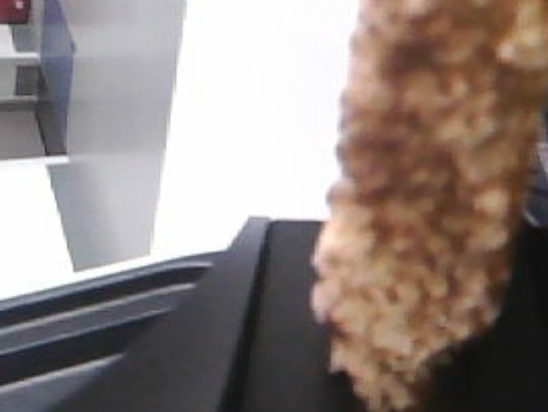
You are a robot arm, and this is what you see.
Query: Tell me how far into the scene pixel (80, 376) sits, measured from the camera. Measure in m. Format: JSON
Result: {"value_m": 0.211}
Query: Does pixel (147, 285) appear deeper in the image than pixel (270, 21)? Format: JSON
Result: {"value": false}
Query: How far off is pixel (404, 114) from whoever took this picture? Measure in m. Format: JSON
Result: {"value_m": 0.076}
